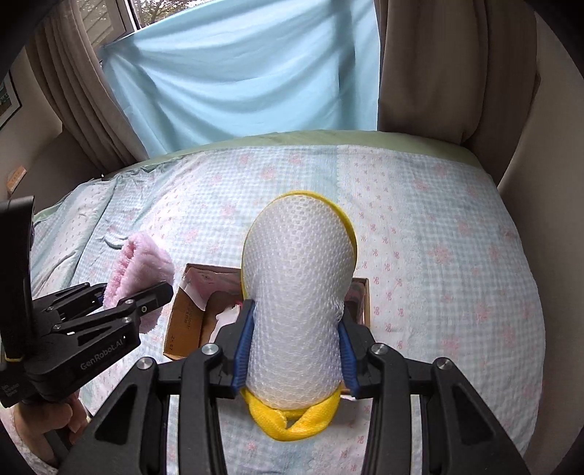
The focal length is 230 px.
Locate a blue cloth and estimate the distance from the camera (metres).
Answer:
(237, 73), 0.687 metres

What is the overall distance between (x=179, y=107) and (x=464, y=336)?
1344 millimetres

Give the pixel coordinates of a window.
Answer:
(128, 14)

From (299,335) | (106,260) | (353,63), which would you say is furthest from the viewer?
(353,63)

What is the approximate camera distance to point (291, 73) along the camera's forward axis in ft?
2.24

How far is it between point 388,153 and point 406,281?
395 mm

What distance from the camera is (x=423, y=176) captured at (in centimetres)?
51.6

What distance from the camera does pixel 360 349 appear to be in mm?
81

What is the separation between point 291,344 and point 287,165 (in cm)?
59.1

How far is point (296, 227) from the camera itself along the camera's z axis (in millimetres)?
113

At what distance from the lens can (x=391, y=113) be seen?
2.011 ft

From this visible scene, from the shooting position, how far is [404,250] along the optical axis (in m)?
0.43

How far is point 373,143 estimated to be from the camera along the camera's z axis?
0.61 m

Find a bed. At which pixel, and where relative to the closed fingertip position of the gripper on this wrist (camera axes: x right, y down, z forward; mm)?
[438, 226], offset (338, -93, 309)

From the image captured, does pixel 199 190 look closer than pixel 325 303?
No

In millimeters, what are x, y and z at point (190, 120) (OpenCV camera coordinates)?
(-511, -655, 896)

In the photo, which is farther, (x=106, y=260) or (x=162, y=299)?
(x=106, y=260)

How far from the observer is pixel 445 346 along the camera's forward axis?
31.3 cm

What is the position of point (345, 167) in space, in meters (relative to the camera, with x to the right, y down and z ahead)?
(0.145, -0.229, 0.571)

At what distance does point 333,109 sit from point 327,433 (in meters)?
1.07
